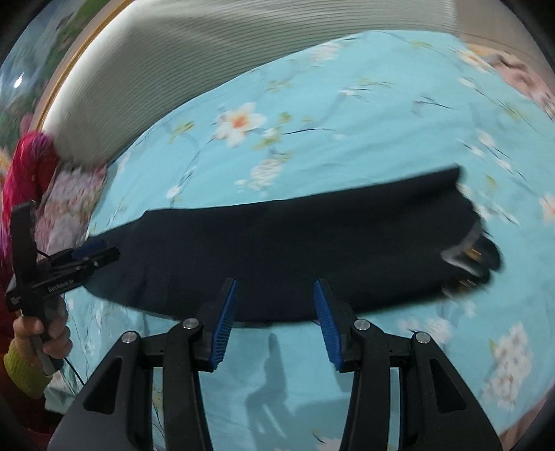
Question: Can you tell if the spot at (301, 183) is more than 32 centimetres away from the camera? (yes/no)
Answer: No.

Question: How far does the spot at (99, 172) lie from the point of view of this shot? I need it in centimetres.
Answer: About 53.0 centimetres from the camera.

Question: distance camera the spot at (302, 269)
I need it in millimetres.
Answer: The depth is 196 millimetres.

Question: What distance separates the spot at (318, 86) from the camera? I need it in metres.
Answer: Estimated at 0.315 metres.

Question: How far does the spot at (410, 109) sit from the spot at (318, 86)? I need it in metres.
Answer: It comes to 0.170 metres.

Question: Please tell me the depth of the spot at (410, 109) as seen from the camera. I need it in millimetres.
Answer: It's roughly 221 millimetres from the lens.

